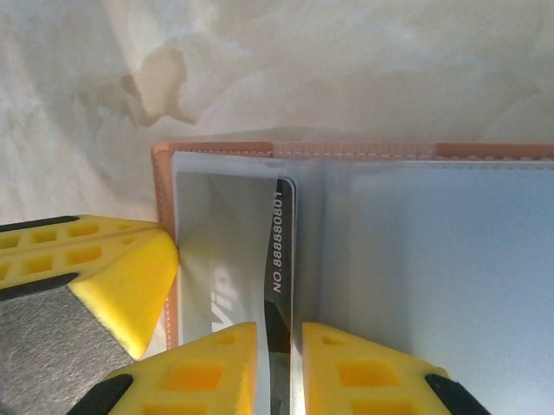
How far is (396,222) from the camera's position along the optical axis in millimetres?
80

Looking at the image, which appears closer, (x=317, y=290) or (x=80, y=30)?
(x=317, y=290)

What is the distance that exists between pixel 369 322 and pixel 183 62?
10.0 centimetres

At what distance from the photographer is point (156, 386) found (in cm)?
6.0

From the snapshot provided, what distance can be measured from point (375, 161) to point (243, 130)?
0.043m

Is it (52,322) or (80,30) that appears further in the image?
(80,30)

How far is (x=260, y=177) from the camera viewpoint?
9.8cm

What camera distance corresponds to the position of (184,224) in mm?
123

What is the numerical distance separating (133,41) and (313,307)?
0.381ft

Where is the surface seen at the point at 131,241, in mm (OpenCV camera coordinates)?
(-49, 10, 113)

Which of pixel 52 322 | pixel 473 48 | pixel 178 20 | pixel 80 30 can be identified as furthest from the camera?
pixel 80 30

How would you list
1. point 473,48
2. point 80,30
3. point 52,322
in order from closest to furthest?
1. point 473,48
2. point 52,322
3. point 80,30

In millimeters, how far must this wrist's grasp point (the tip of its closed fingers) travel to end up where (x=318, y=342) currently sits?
19

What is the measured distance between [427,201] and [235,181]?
0.055 meters

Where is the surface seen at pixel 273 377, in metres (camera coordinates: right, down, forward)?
(-0.001, 0.050, 0.102)

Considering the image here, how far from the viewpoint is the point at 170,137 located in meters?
0.126

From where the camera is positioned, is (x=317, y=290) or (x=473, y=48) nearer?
(x=473, y=48)

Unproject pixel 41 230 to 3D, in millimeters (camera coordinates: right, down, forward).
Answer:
(-82, 7, 118)

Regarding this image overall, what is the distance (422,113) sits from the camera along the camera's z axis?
0.247 feet

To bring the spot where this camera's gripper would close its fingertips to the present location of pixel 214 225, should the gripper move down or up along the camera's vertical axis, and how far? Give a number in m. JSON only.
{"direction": "up", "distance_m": 0.031}

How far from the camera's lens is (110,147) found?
0.151m

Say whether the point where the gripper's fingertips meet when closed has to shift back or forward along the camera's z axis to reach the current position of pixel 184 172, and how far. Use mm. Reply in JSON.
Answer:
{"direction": "forward", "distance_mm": 25}

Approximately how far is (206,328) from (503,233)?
9.9cm

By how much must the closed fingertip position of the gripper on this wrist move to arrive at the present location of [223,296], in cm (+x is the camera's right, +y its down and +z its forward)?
(-1.9, -0.6, 2.3)

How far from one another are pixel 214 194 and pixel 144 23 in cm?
6.9

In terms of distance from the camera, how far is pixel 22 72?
18.8 centimetres

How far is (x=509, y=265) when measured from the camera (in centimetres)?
6.8
